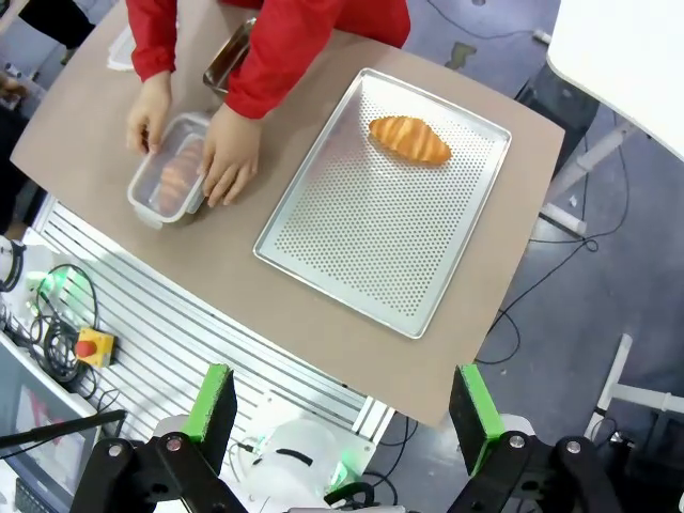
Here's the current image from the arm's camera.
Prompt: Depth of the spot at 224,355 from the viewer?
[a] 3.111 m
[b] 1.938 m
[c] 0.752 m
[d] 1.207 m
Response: c

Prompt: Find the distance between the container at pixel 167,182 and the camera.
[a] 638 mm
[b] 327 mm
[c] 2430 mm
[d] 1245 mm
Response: a

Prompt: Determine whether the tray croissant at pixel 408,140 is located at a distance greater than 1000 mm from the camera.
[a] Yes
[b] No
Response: b

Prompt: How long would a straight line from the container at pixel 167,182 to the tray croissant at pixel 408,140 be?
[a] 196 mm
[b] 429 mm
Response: b

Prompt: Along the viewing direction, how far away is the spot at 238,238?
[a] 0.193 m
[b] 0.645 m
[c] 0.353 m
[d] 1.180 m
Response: b

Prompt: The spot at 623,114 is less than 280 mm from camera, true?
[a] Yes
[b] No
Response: b

